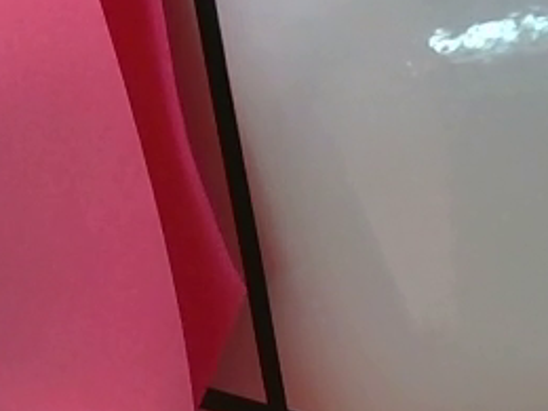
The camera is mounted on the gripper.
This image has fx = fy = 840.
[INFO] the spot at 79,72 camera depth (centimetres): 11
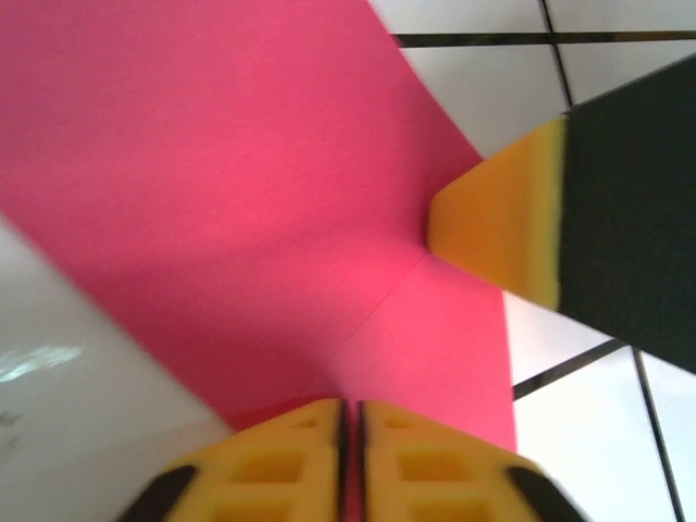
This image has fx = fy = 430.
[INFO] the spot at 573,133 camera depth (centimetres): 7
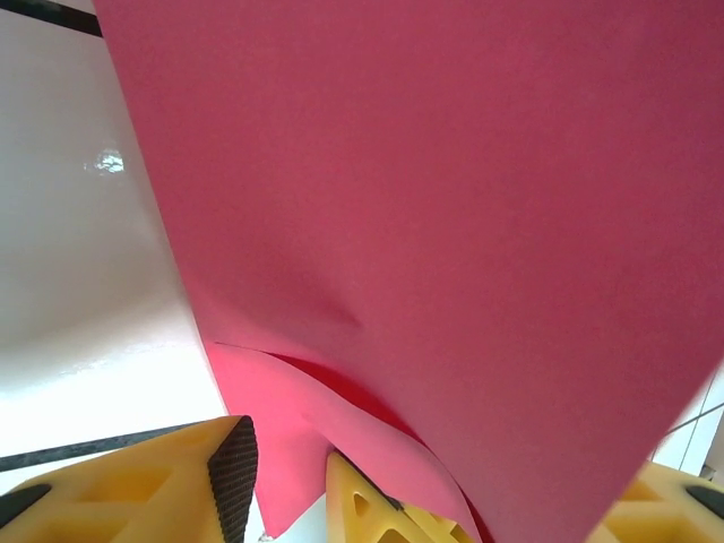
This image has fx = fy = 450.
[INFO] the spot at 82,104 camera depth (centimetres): 9
